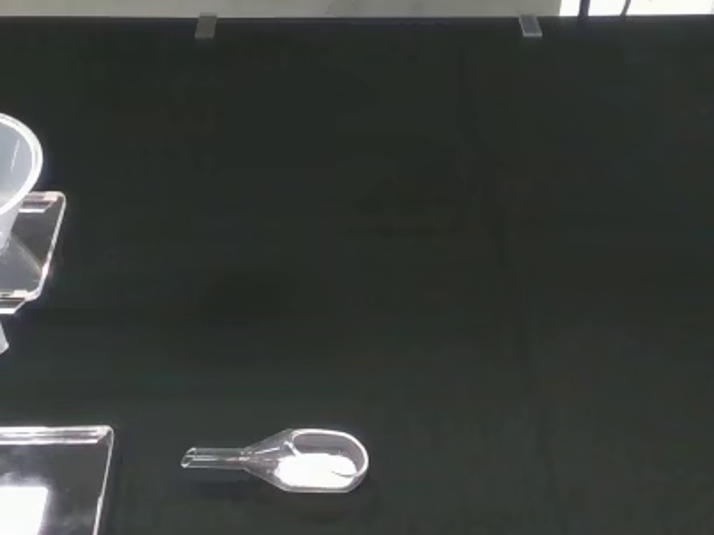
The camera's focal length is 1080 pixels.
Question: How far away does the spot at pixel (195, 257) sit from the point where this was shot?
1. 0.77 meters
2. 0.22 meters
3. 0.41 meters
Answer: 1.

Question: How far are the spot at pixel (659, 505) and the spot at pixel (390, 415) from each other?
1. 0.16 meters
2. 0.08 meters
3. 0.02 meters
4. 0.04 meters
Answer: 1.

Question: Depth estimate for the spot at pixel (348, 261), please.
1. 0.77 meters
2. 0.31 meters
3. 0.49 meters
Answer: 1.

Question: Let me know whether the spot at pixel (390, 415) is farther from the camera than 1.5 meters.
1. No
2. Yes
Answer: 1.

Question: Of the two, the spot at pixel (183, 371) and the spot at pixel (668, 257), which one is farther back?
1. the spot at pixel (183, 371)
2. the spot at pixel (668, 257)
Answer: 2.

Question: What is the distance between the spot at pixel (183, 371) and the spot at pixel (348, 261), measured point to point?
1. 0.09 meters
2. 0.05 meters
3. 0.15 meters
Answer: 3.

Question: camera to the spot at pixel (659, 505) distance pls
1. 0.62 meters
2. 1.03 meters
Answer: 1.

